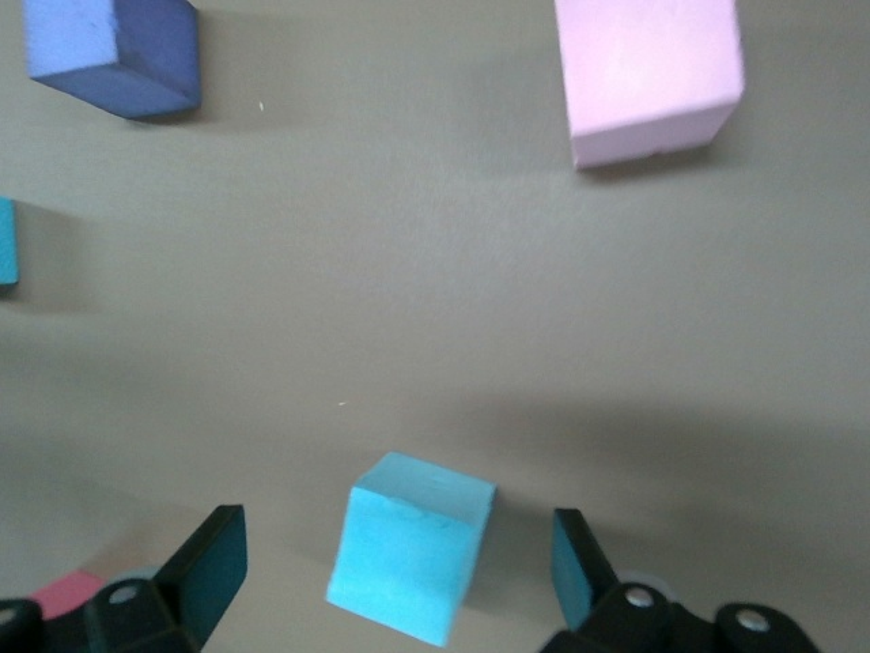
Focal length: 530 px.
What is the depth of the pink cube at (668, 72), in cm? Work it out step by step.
Actual size ≈ 6.5 cm
Edges: (565, 85), (743, 64)
Apparent size = √((743 - 565)² + (85 - 64)²) = 179 px
Distance = focal length · actual size / apparent size = 530 · 6.5 / 179 = 19.2 cm
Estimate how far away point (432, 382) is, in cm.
29.4
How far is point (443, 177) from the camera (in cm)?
28.7
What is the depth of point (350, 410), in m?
0.308
